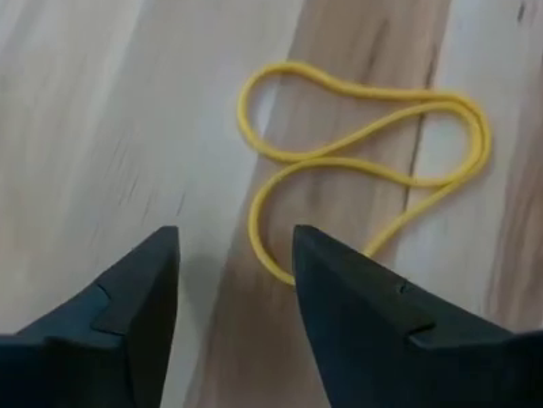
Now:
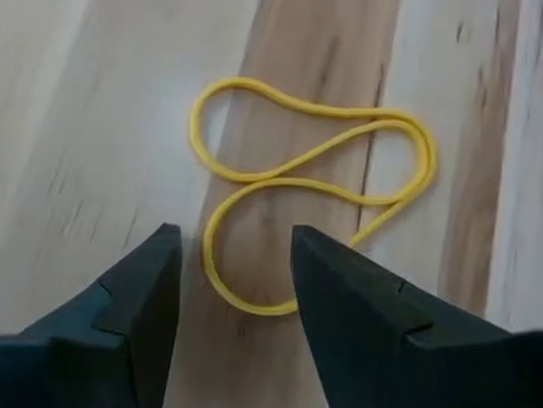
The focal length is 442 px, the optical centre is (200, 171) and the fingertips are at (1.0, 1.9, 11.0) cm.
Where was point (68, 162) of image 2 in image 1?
[126, 143]
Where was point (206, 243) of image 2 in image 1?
[251, 220]
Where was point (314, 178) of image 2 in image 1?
[360, 159]
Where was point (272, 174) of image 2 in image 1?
[317, 154]
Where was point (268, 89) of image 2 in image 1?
[315, 72]
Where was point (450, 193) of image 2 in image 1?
[507, 176]
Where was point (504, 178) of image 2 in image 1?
out of view
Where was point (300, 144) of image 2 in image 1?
[347, 125]
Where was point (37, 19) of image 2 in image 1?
[103, 18]
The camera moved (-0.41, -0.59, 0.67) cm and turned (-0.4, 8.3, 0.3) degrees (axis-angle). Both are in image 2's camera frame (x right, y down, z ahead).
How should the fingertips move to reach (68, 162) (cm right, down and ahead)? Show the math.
In image 1: (126, 143)
Lens distortion: small
Without the rotation = (126, 143) rotated by (0.4, -8.3, -0.3) degrees = (58, 139)
Parallax in y = 139 − 162 = -23 px
Pixels from centre = 139 − 171 = -32 px
Depth = (focal length × move down − pixels from centre × move ahead) / parallax = (442 × (-0.59) − (-32) × 0.67) / (-23) = (-260.78 − (-21.44)) / (-23) = -239.34 / (-23) = 10.4 cm
Right of the camera = (x − centre x) × depth / focal length = (68 − 200) × 10.4 / 442 = -3.1 cm
Down from the camera = (y − centre y) × depth / focal length = (162 − 171) × 10.4 / 442 = -0.2 cm
Offset = (right, down, depth) − fingertips = (-3.1, -0.2, 10.4) − (1.0, 1.9, 11.0) = (-4.1, -2.1, -0.6) cm
Would the fingertips close on that exact spot? no
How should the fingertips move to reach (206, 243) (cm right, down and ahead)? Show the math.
In image 1: (251, 220)
Lens distortion: small
Without the rotation = (251, 220) rotated by (0.4, -8.3, -0.3) degrees = (187, 216)
Parallax in y = 216 − 243 = -27 px
Pixels from centre = 216 − 171 = 45 px
Depth = (focal length × move down − pixels from centre × move ahead) / parallax = (442 × (-0.59) − 45 × 0.67) / (-27) = (-260.78 − 30.15) / (-27) = -290.93 / (-27) = 10.8 cm
Right of the camera = (x − centre x) × depth / focal length = (206 − 200) × 10.8 / 442 = 0.1 cm
Down from the camera = (y − centre y) × depth / focal length = (243 − 171) × 10.8 / 442 = 1.8 cm
Offset = (right, down, depth) − fingertips = (0.1, 1.8, 10.8) − (1.0, 1.9, 11.0) = (-0.9, -0.1, -0.2) cm
Would the fingertips close on that exact spot? yes
